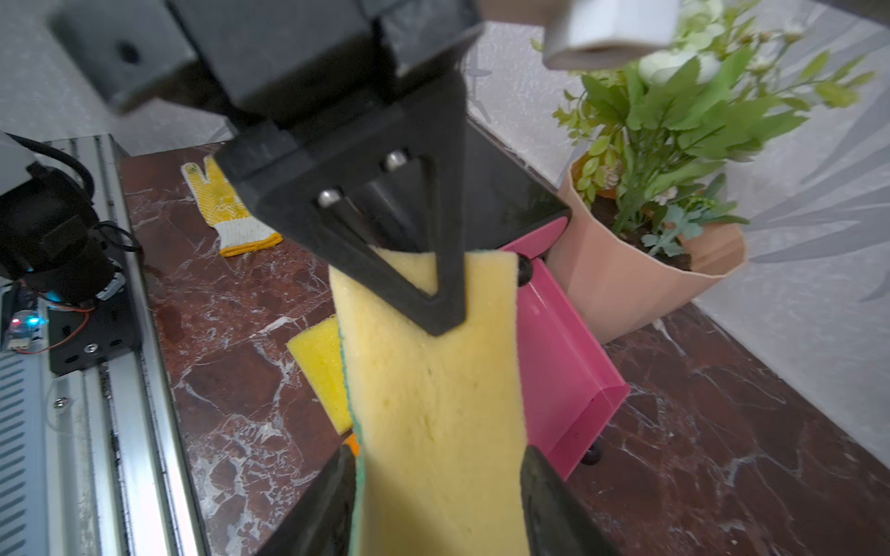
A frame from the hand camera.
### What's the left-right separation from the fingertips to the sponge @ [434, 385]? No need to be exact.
1 mm left

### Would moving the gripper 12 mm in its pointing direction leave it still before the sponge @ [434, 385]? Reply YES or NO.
YES

